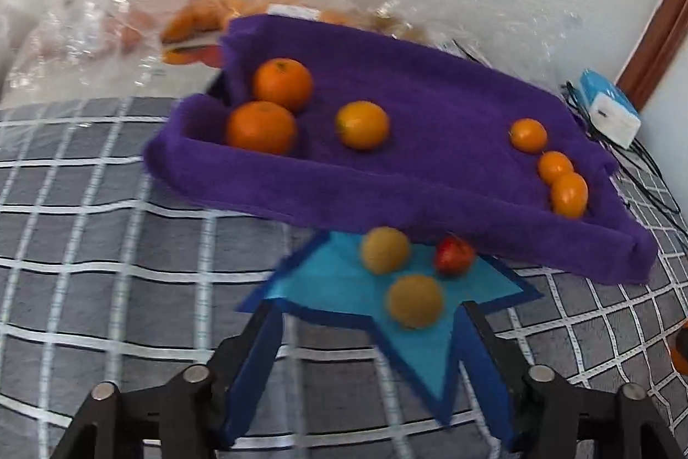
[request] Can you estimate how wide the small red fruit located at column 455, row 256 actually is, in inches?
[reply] 0.8 in
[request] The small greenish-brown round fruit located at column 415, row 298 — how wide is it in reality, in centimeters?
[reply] 2.7 cm
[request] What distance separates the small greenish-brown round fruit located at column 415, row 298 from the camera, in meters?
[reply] 0.153 m
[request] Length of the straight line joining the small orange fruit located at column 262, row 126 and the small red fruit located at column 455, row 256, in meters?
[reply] 0.127 m
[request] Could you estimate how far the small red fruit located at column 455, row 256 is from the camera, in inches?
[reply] 6.9 in
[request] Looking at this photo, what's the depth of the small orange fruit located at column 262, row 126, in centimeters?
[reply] 17.9 cm
